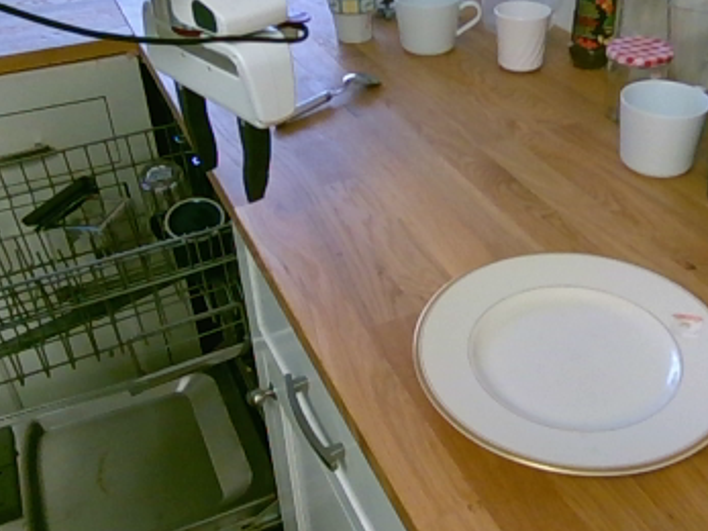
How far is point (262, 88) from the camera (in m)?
0.657
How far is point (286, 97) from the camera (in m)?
0.676
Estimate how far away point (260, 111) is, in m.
0.665
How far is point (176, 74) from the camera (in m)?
0.755
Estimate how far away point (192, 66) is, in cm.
72.4
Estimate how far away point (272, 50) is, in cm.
65.6
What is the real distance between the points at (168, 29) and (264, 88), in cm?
15.0
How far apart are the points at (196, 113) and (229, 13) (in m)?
0.178
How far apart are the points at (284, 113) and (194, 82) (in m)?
0.112
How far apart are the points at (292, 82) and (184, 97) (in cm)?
16.2
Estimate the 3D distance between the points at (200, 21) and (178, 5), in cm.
2.6
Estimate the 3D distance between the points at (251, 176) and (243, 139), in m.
0.038
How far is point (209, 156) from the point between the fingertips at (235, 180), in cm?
4.3
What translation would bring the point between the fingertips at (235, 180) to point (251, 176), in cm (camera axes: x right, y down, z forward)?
2.9, -0.1, -5.2
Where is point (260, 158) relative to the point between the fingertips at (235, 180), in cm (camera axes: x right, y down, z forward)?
3.8, -1.8, -5.7
